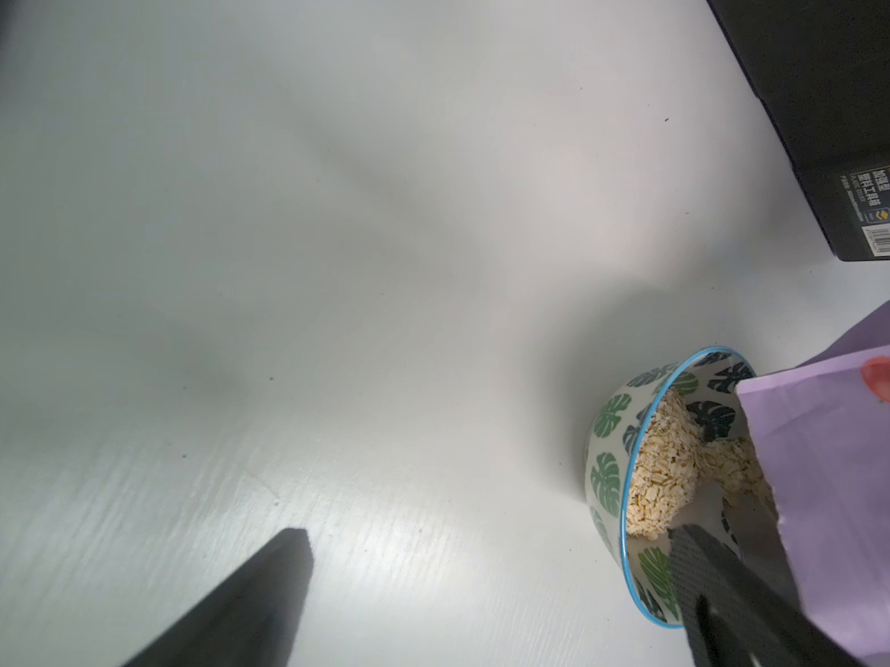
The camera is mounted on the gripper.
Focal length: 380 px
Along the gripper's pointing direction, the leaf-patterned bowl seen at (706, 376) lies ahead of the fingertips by 105 mm.
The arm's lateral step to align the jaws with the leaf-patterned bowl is 115 mm right.
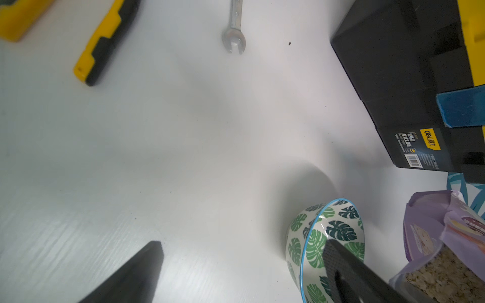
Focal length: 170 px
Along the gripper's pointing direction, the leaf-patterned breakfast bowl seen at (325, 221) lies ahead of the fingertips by 108 mm.
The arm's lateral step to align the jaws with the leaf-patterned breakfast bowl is 118 mm right.
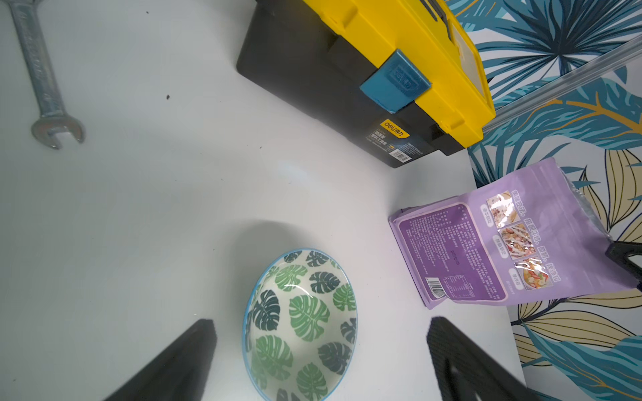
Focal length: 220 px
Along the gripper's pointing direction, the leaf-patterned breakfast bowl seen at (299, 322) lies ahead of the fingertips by 100 mm.
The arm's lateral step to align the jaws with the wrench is 212 mm left.
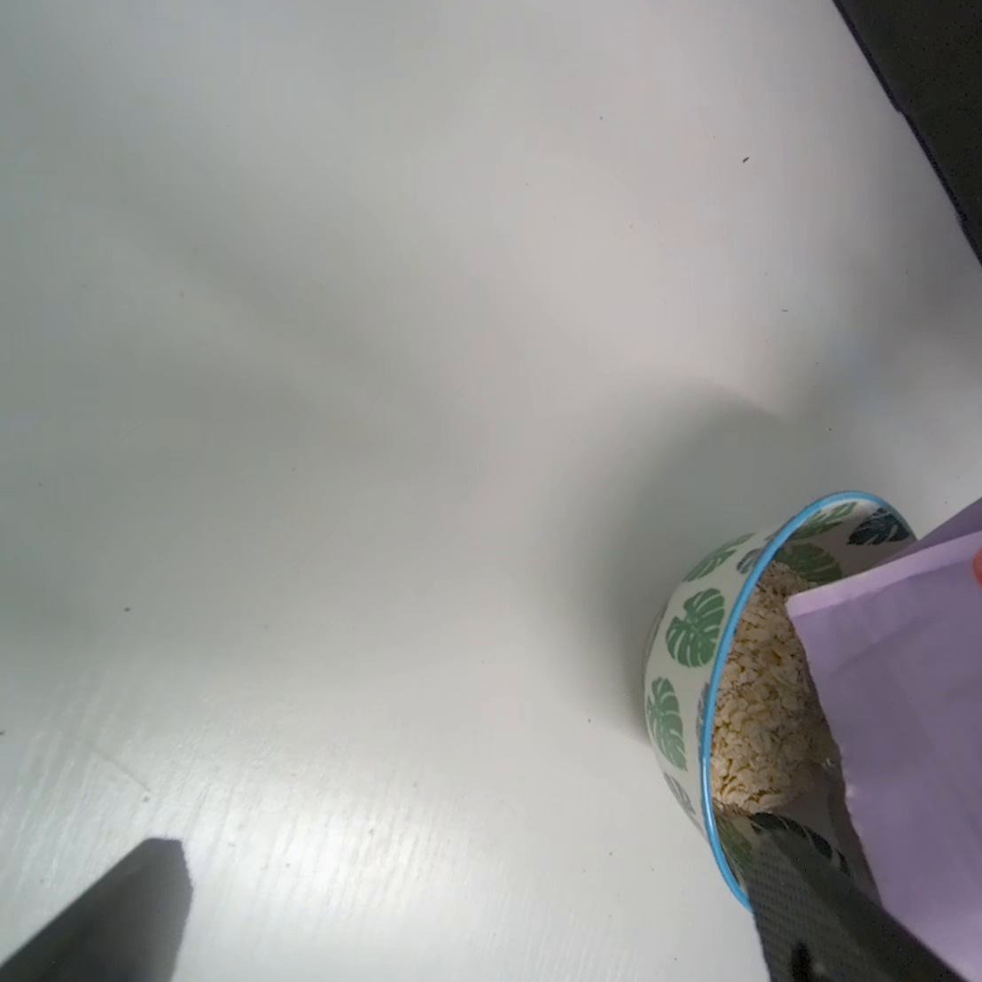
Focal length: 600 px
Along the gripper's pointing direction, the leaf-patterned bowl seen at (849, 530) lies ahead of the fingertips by 104 mm.
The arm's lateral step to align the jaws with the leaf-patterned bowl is 121 mm right.
